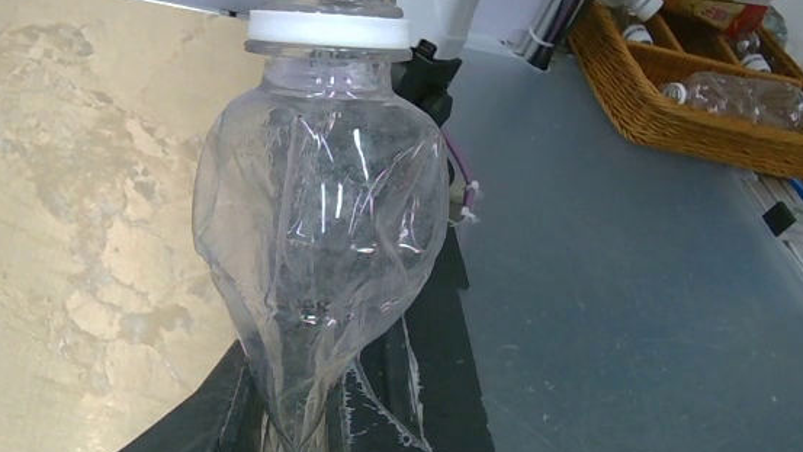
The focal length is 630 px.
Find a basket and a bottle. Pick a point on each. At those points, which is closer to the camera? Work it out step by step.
Basket: at (628, 69), depth ≈ 69.8 cm
Bottle: at (320, 183), depth ≈ 11.1 cm
Compare the depths: 11.1 < 69.8
Closer to the camera: bottle
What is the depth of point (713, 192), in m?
0.694
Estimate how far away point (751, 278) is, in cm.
61.3
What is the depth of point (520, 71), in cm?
75.3
